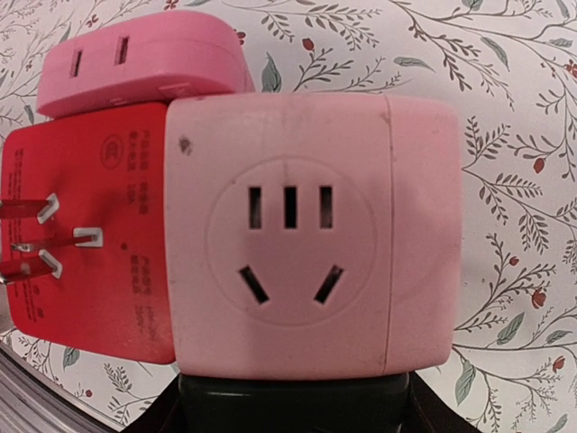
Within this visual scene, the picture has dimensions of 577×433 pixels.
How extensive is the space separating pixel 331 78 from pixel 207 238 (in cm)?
13.8

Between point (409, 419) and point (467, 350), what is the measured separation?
0.354ft

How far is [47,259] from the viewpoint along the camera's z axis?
0.060 meters

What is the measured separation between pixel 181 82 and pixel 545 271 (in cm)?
20.3

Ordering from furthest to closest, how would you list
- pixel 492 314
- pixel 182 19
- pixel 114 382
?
pixel 114 382 → pixel 492 314 → pixel 182 19

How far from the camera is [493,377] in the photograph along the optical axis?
0.456ft

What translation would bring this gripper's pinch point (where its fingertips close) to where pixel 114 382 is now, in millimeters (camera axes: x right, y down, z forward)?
(-124, 64, 76)

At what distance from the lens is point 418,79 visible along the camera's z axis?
154 mm

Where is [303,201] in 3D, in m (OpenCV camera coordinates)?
(0.002, -0.002, 0.055)

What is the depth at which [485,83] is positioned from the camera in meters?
0.148

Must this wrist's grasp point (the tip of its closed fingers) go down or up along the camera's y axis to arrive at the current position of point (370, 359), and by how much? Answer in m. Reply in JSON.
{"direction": "up", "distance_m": 0.024}

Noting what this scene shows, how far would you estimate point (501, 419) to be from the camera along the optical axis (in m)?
0.135

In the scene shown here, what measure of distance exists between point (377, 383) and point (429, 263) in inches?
1.15

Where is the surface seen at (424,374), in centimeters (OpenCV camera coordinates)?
(7.5, 8.9, 14.5)

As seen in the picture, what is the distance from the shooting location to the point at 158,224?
0.198 feet

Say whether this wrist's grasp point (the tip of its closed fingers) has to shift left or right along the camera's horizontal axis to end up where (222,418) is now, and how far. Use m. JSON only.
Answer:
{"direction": "left", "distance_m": 0.017}

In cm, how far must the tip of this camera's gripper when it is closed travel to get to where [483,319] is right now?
11.9

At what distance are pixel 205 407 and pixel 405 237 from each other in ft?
0.192

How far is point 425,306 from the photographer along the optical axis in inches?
2.18

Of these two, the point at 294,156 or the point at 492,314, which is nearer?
the point at 294,156

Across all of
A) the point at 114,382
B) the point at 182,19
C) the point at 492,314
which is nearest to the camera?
the point at 182,19

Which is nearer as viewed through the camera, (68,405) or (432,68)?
(432,68)

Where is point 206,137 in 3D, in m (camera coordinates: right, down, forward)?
(-0.016, -0.014, 0.054)

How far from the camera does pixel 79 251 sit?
0.200 feet

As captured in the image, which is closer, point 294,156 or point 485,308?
point 294,156

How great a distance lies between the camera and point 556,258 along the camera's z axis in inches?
5.41
